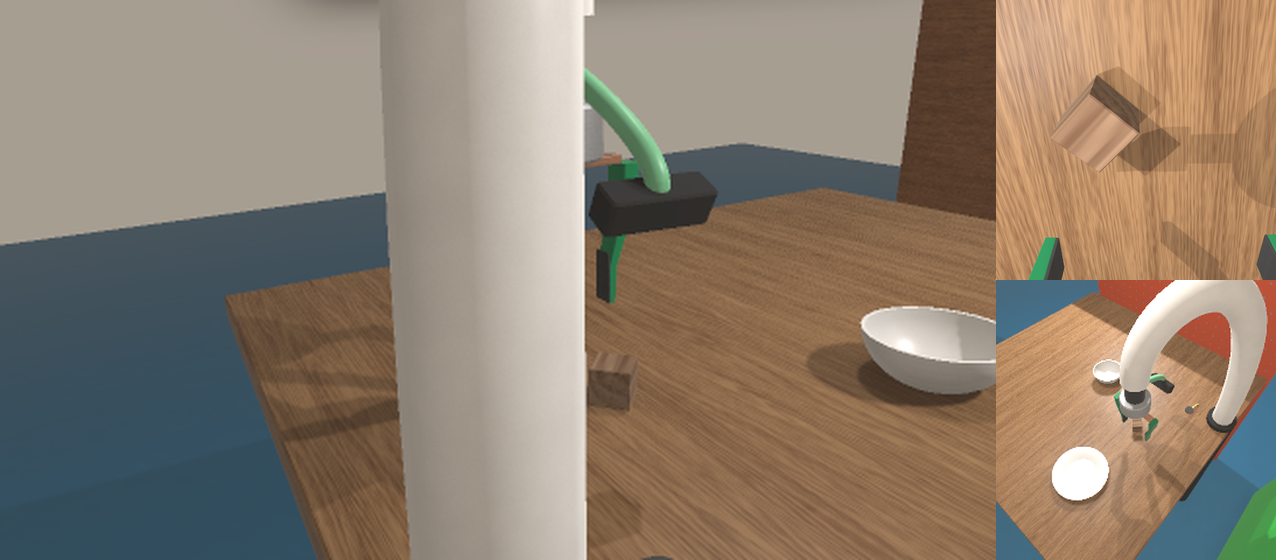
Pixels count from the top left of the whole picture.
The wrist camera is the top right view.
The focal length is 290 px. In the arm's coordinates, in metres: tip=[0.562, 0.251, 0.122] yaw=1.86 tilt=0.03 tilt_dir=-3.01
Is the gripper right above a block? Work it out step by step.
Block: pixel (1097, 125)
Going straight down, the gripper lands at: (1152, 164)
Gap right in the picture: about -0.026 m
Gap up in the picture: about 0.041 m
Picture right, in the arm's axes = (cos(yaw), sin(yaw)) = (cos(1.86), sin(1.86)) = (-0.285, 0.958)
Picture up, in the arm's axes = (-sin(yaw), cos(yaw)) = (-0.958, -0.285)
Move = gap right * picture right + gap up * picture up = -0.026 * (-0.285, 0.958) + 0.041 * (-0.958, -0.285) = (-0.032, -0.037) m
Target = tip + move = (0.562, 0.251) + (-0.032, -0.037) = (0.530, 0.214) m
Length of the move = sqrt((-0.032)^2 + (-0.037)^2) = 0.049 m
Lined up (within 0.02 m)? 0.049 >= 0.02, so no
